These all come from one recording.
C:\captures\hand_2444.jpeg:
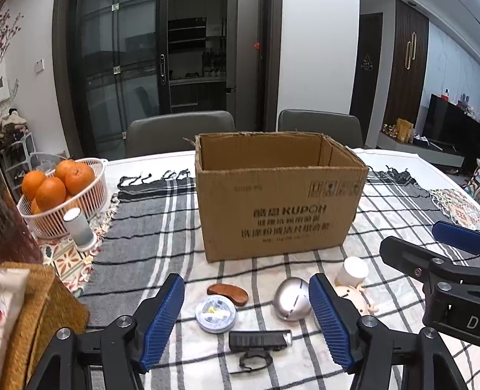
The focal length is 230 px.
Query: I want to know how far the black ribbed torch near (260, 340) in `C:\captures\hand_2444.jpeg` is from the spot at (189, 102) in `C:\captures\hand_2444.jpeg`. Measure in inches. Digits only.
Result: 135.6
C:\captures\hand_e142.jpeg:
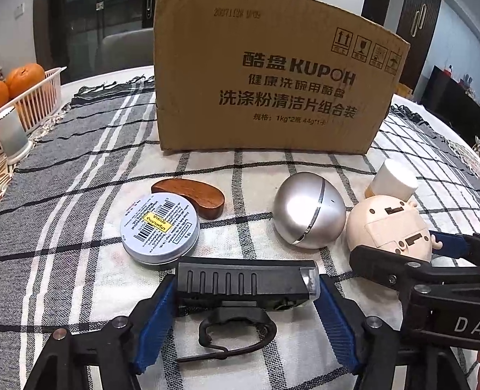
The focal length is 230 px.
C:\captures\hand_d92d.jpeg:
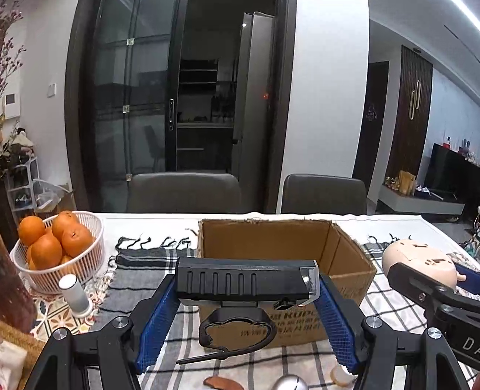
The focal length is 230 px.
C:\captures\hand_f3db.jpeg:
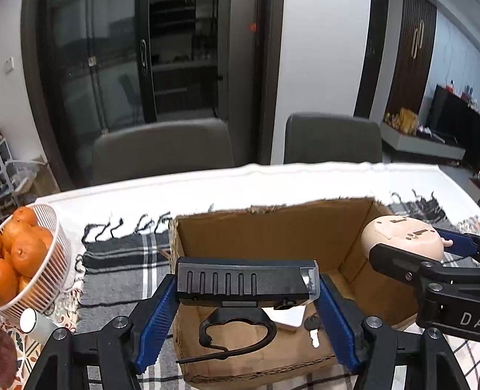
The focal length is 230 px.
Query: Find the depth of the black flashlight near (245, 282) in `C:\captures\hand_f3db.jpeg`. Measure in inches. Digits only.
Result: 3.9
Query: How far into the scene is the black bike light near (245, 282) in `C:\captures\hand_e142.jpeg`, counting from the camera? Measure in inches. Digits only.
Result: 3.9
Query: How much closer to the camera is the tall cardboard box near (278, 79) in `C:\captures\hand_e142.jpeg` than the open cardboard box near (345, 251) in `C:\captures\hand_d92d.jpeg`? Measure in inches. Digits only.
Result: 6.5
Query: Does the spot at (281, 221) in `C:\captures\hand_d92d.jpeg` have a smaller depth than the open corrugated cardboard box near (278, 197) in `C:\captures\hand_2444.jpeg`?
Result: No.
